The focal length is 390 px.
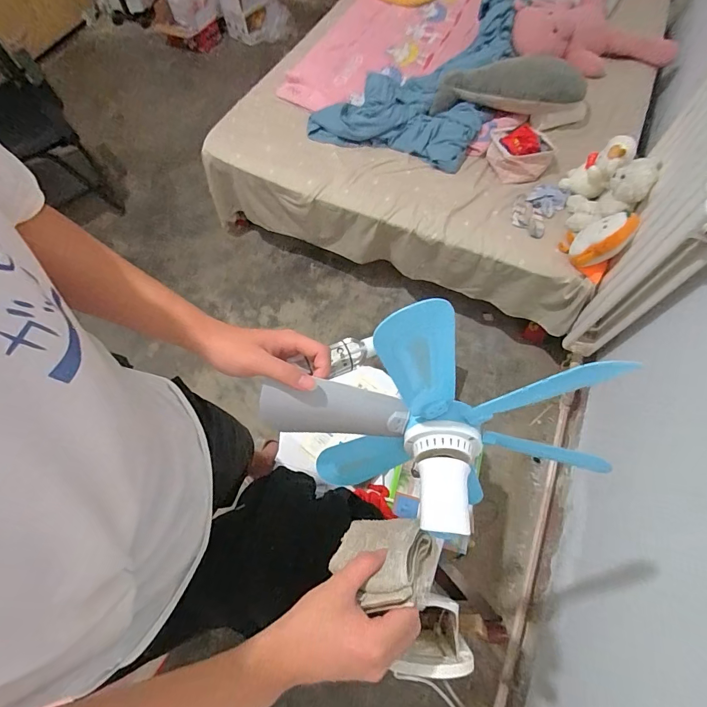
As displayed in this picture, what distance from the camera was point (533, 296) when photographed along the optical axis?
1.261m

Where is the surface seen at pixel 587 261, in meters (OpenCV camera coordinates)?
(0.670, -0.265, 1.083)

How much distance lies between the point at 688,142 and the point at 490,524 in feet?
3.885

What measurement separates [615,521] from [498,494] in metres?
0.348

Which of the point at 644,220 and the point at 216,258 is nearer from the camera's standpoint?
the point at 644,220

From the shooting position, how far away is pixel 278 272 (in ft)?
5.869

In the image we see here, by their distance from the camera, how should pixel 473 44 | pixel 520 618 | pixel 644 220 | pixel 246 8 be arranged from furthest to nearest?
1. pixel 246 8
2. pixel 473 44
3. pixel 520 618
4. pixel 644 220

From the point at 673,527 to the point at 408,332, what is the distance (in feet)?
3.610

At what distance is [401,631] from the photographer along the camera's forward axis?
1.150 feet

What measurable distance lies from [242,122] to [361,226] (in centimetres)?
61.4

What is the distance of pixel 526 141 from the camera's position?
4.045ft

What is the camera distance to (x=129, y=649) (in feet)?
1.483

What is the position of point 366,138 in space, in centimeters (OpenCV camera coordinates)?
(4.8, -77.8, 138.3)

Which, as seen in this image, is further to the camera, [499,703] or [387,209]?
[387,209]

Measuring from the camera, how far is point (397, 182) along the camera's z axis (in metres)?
1.339

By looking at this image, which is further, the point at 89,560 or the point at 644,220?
the point at 644,220

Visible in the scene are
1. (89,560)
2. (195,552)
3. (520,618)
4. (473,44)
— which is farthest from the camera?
(473,44)

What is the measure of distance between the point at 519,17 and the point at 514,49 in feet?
0.359

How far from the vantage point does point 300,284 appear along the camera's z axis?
1.759 meters

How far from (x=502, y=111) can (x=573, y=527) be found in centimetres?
138.1

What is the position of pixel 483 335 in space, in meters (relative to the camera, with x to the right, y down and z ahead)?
(0.535, -0.077, 1.582)

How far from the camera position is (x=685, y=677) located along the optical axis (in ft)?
2.700

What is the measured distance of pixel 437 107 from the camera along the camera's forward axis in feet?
4.565
